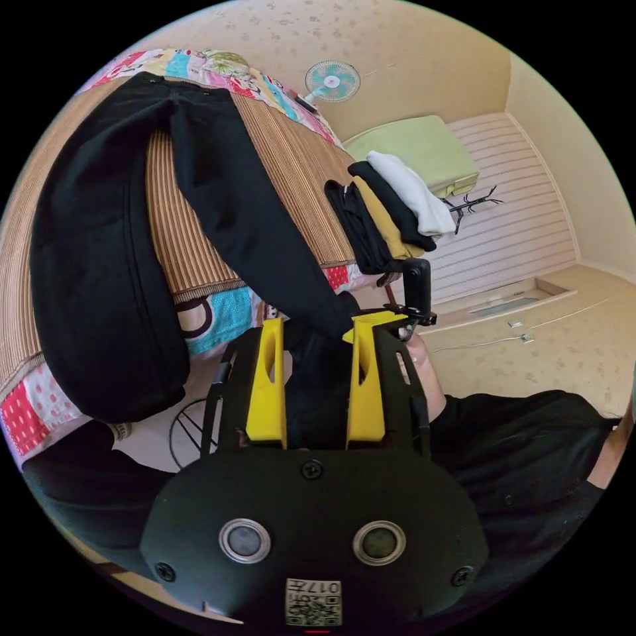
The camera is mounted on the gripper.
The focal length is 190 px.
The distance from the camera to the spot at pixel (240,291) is 13 in.
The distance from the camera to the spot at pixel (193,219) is 10 in.
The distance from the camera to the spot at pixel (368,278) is 31 in.
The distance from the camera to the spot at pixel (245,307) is 13 in.
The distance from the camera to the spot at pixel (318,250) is 21 in.
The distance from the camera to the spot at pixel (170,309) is 8 in.
